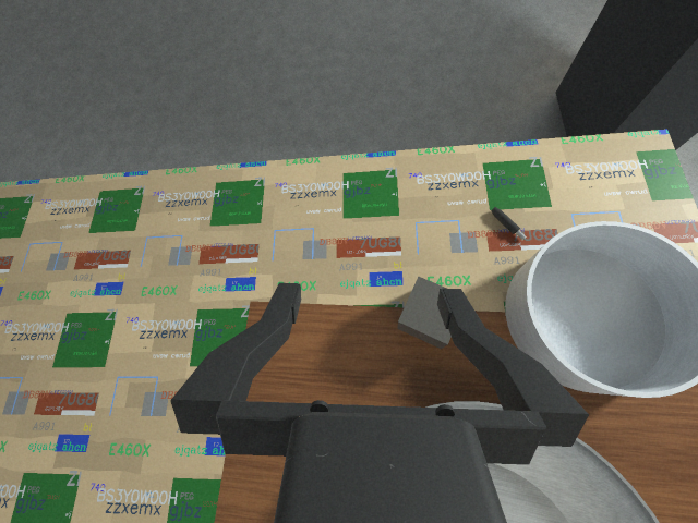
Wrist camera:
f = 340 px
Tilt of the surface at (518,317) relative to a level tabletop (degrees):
89
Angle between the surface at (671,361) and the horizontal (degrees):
89
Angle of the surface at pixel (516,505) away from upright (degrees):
90
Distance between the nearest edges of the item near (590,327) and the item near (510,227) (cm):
2.1
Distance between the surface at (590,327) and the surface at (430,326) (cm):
15.8
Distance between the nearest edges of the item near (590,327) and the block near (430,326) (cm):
4.5
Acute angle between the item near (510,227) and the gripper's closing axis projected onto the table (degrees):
52
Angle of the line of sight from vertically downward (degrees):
20
